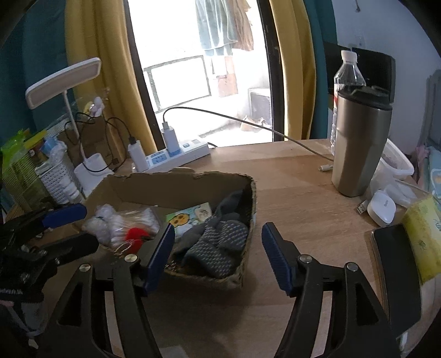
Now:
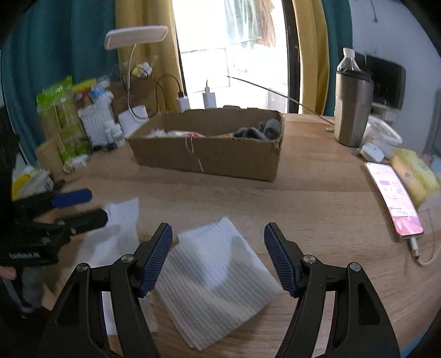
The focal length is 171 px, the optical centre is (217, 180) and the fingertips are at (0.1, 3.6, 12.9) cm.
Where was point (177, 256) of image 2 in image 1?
out of view
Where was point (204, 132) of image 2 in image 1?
[159, 206]
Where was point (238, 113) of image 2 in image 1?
[194, 181]
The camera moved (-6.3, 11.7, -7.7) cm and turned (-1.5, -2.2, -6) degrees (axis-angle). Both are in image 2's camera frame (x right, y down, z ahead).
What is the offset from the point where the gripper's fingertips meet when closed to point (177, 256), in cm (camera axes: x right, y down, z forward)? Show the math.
Match in image 1: out of view, so can't triangulate
Depth by eye ≈ 15.5 cm
Right of the camera ≈ -4.0 cm
Down from the camera ≈ 7.6 cm
From the fingertips = (right, down, depth) − fingertips = (-4.0, 7.6, 15.5) − (0.1, 3.6, 12.9) = (-4.1, 4.0, 2.6) cm
Would closing now pinch that exact spot? no
